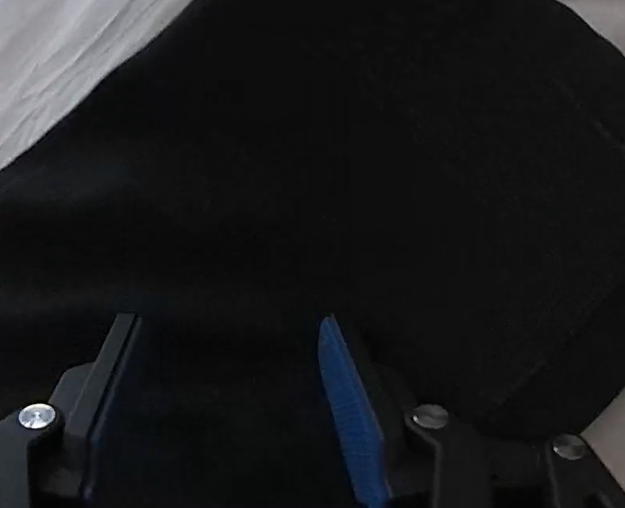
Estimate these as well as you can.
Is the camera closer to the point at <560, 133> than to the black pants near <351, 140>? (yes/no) yes
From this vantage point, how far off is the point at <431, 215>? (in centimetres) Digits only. 13.7
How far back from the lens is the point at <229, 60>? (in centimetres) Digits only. 15.6
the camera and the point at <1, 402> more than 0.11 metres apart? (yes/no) yes
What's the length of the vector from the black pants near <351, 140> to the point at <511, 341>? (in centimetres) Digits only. 7.6
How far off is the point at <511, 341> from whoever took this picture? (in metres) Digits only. 0.121
